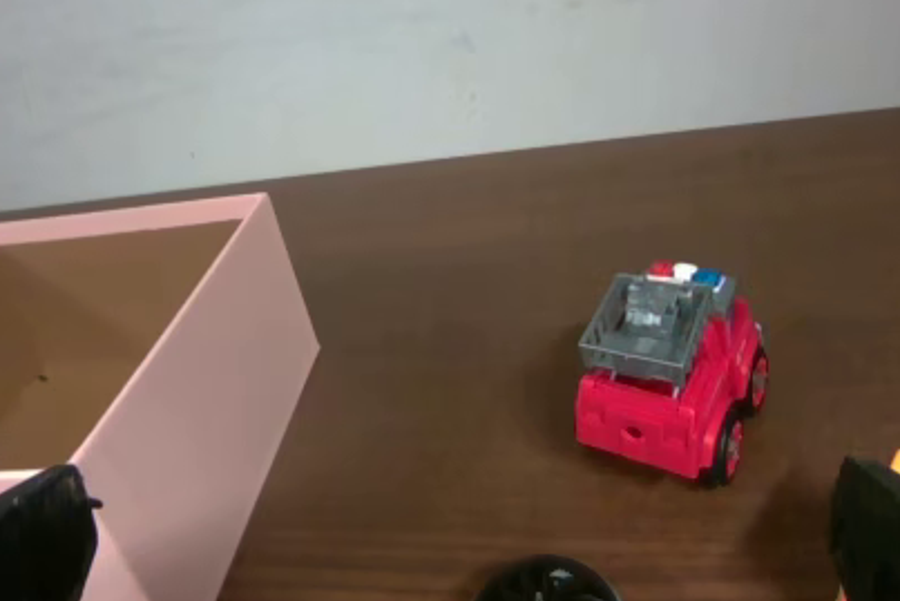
Say someone nudges the red toy truck straight toward the middle of the picture. Would it slide left or right?

Left.

Relative to the red toy truck, is steering to the right a move away from or toward it?

Toward.

